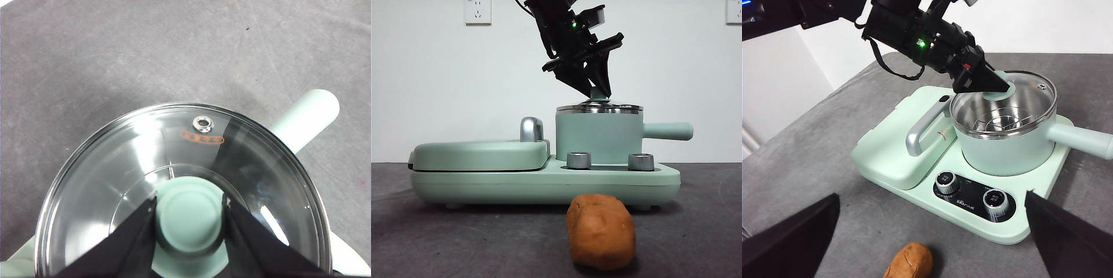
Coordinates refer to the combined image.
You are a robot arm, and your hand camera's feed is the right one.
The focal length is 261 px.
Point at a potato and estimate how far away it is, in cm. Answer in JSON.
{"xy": [909, 262], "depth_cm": 35.6}
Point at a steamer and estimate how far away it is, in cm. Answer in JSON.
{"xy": [1006, 148], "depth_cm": 36.4}
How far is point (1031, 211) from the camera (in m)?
0.114
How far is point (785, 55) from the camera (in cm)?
127.3
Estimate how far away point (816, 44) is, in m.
1.310
